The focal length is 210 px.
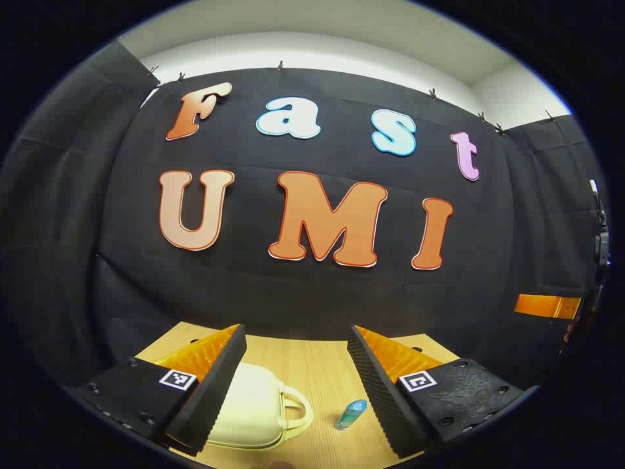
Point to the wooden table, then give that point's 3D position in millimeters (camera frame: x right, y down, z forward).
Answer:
(313, 371), at (13, 549, 588)

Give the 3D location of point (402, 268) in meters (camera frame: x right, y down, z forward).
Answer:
(0.339, 0.143, 0.719)

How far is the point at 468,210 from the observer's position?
2.467ft

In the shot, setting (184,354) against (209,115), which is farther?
(209,115)

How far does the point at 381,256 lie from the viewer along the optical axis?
71.0 centimetres

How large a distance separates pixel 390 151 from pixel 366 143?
95 mm

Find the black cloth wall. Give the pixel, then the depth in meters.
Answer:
(305, 299), 0.722 meters

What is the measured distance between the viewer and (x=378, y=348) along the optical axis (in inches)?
4.17

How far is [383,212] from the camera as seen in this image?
0.708m

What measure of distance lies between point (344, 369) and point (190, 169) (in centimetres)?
101.3

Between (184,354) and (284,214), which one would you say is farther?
(284,214)

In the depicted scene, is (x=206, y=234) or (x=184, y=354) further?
(x=206, y=234)

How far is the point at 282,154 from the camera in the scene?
2.230ft

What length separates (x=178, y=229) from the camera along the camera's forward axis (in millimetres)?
647

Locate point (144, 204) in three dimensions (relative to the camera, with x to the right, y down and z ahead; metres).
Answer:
(-0.665, -0.143, 0.626)

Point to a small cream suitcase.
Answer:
(250, 413)

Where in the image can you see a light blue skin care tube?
(350,415)

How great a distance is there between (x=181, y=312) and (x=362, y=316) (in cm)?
72.7

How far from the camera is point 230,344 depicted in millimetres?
104

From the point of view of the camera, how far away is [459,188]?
0.747 meters

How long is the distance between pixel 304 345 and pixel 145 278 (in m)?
0.739
